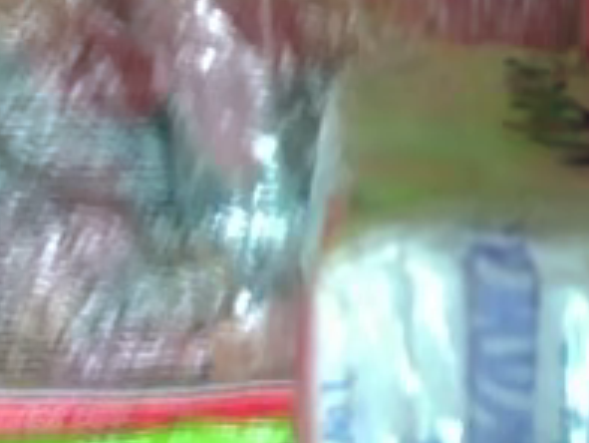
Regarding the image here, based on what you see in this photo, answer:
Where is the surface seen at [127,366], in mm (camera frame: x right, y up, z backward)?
(-22, -20, -146)

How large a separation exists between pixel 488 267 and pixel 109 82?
0.082m

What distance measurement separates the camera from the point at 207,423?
153 millimetres

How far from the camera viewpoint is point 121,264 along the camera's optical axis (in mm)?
138

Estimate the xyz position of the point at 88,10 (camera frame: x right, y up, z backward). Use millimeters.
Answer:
(-23, 25, -122)

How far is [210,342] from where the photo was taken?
0.468 ft

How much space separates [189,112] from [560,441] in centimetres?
8.2

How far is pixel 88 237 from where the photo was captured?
0.136 m

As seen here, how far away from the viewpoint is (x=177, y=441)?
158 millimetres

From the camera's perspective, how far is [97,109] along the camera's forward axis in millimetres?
127

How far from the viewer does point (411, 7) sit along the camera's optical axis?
119 millimetres

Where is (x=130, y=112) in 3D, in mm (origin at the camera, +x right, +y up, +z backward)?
(-19, 14, -127)

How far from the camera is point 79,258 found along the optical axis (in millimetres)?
138

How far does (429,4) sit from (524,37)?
13mm

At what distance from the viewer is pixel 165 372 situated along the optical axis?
146mm
